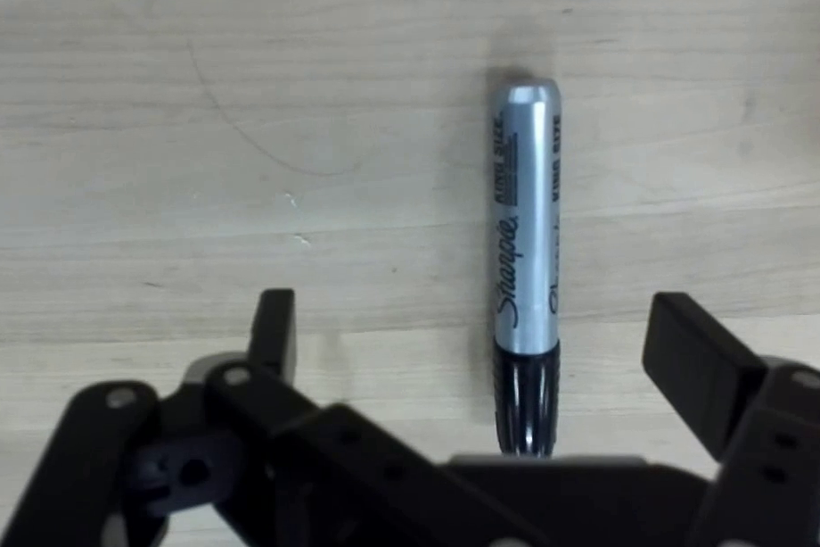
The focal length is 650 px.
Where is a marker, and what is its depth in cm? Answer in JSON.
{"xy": [527, 101], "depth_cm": 19.4}
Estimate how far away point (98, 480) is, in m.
0.088
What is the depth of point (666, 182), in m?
0.220
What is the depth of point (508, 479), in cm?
9.2
